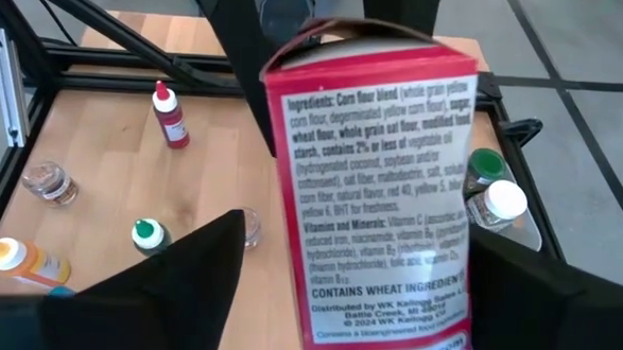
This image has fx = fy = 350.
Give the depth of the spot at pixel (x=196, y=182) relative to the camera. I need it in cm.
47.9 centimeters
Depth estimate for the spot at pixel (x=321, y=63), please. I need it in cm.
6.2 centimeters
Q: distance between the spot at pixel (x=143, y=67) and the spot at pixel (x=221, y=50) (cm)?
13.2 centimeters
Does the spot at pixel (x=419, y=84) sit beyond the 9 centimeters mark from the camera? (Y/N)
N
